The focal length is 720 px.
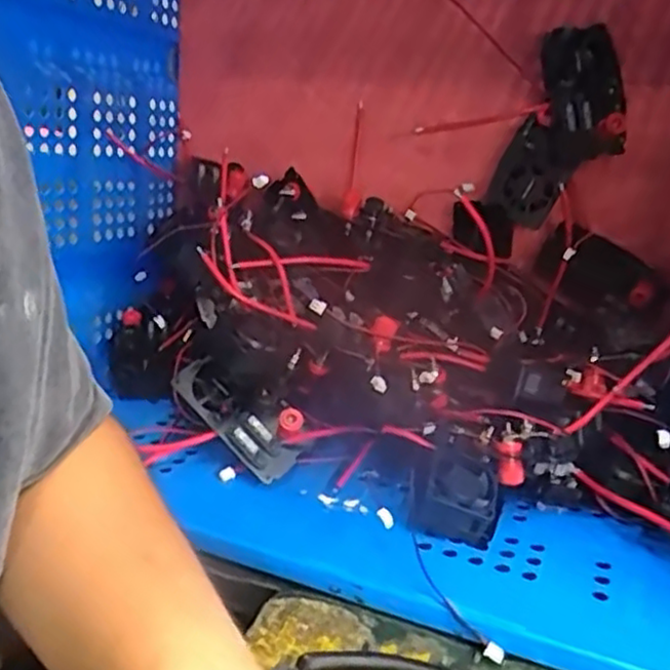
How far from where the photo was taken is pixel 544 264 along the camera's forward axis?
0.600 m

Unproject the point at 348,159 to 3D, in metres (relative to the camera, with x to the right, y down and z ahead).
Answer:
(0.012, -0.159, 0.643)

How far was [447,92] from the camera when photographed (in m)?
0.615

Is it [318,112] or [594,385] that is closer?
[594,385]

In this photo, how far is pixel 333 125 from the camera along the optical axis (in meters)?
0.639

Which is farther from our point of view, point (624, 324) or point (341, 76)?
point (341, 76)

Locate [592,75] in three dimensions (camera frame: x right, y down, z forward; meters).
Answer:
(0.189, -0.191, 0.523)

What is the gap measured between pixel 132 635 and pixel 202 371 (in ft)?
0.752

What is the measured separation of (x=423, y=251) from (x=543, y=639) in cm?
29.4

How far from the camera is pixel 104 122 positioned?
24.13 inches

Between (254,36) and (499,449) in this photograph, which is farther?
(254,36)

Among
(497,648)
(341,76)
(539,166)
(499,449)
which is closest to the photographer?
(497,648)

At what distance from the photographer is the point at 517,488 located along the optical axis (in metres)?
0.452

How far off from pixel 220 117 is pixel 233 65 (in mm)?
50

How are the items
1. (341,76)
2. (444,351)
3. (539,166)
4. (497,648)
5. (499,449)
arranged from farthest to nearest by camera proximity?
(341,76)
(539,166)
(444,351)
(499,449)
(497,648)

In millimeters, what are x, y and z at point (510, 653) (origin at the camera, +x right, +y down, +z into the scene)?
(85, 155, 359)

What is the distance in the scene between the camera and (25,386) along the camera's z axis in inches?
10.58

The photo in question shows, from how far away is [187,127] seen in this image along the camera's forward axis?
69.5 cm

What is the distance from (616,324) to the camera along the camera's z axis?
1.686ft

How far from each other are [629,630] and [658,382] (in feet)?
0.524

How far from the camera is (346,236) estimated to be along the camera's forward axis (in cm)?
59.5

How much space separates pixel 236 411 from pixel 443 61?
1.130 feet

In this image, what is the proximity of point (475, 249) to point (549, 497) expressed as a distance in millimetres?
217
